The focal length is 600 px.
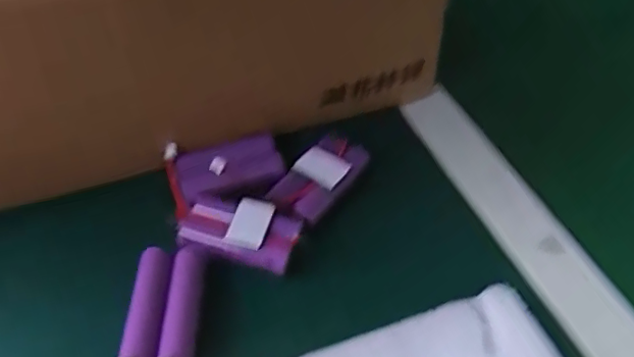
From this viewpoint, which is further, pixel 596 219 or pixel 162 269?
pixel 596 219

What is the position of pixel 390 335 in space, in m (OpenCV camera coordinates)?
(0.038, 0.080, 0.309)

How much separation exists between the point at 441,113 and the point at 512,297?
6.54 inches

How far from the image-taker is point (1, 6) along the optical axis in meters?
0.24

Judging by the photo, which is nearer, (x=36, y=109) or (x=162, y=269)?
(x=162, y=269)

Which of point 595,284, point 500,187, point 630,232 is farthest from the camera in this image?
point 630,232

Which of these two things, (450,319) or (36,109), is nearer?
(450,319)

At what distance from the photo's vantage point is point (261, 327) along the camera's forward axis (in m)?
0.33

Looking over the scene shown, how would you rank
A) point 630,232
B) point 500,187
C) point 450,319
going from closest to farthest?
point 450,319
point 500,187
point 630,232

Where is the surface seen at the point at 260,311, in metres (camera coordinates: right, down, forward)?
(-0.031, 0.073, 0.332)

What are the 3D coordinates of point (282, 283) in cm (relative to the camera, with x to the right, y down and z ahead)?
(-1.9, 5.9, 34.1)

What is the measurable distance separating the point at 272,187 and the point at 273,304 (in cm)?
7.6

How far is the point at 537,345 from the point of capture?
316mm

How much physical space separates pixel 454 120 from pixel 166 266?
238 millimetres

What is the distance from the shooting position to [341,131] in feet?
1.34

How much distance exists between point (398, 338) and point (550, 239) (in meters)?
0.13

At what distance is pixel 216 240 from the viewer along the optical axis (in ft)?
1.12

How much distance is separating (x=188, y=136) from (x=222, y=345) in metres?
0.22

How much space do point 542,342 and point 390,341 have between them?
83mm

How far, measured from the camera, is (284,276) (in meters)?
0.34

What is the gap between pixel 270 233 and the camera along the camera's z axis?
0.34m

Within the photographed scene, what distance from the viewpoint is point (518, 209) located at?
1.278 feet

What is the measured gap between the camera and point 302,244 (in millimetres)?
352
